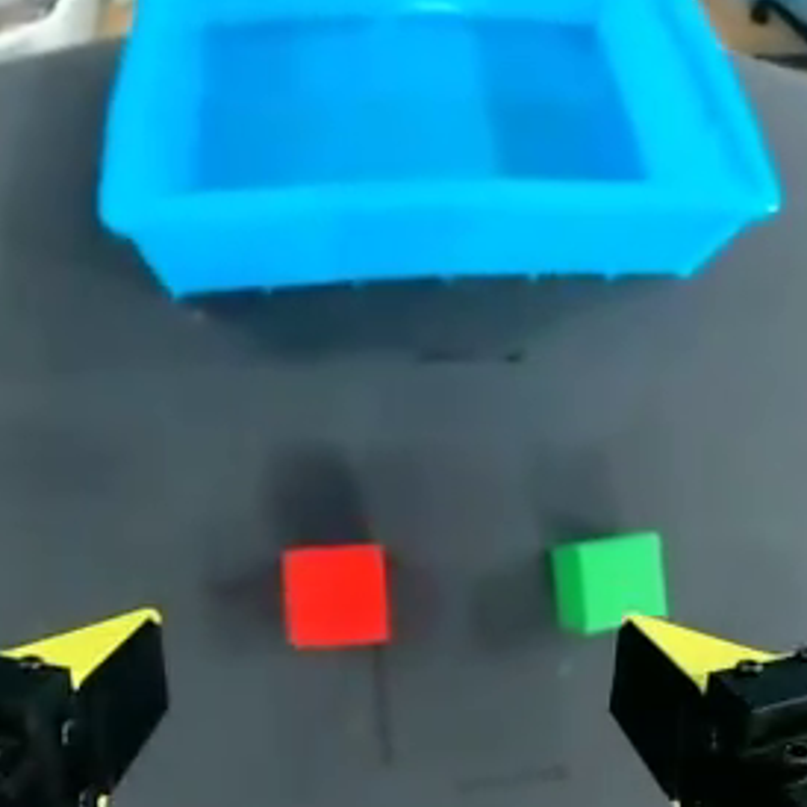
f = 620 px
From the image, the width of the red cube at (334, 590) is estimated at 32 millimetres.
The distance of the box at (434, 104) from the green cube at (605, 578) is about 212 millimetres.
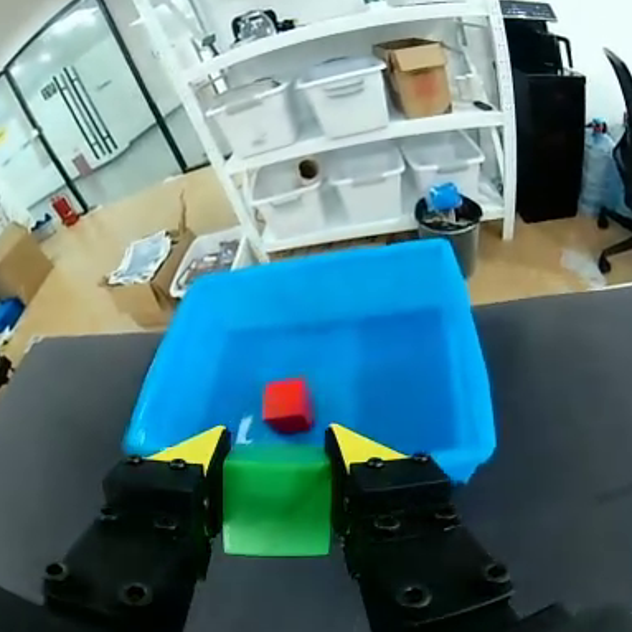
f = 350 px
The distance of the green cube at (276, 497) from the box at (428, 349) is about 203 millimetres.
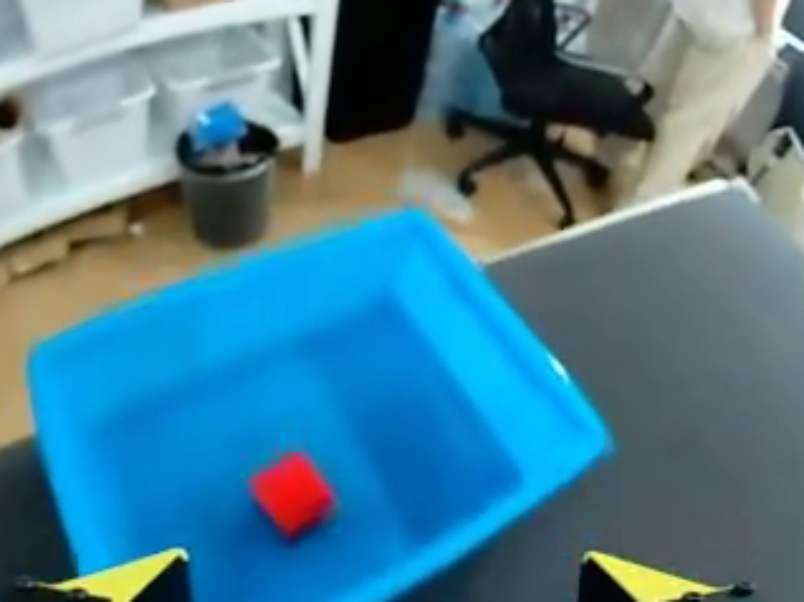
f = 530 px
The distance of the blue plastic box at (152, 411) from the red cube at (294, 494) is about 100 millimetres.
